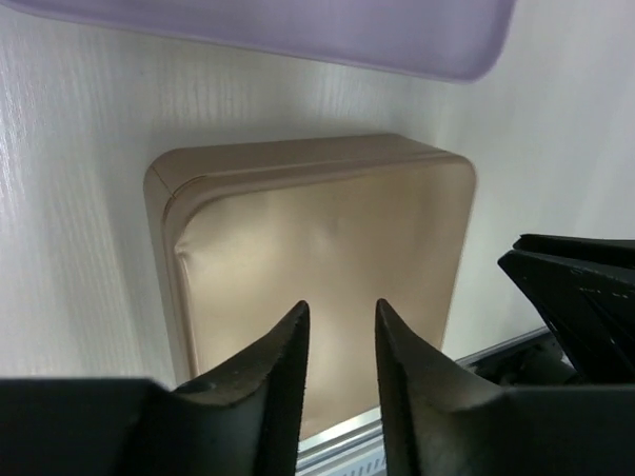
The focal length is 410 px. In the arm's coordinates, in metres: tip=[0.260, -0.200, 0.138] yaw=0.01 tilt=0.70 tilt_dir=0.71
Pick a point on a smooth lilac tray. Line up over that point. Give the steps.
Smooth lilac tray: at (438, 39)
Going straight down, the gripper lands at: (270, 247)
Offset right in the image ≈ 0.156 m
Offset up in the image ≈ 0.091 m
Image right, in the arm's axes = (cos(yaw), sin(yaw)) = (cos(0.01), sin(0.01)) = (1.000, 0.010)
Image up, in the arm's axes = (-sin(yaw), cos(yaw)) = (-0.010, 1.000)
Move = offset right × image right + offset up × image up = 0.156 × (1.000, 0.010) + 0.091 × (-0.010, 1.000) = (0.155, 0.093) m
Target = tip + move = (0.260, -0.200) + (0.155, 0.093) = (0.415, -0.107) m
Distance to move = √(0.155² + 0.093²) = 0.181 m
Already lined up (within 0.02 m)? 0.181 ≥ 0.02, so no
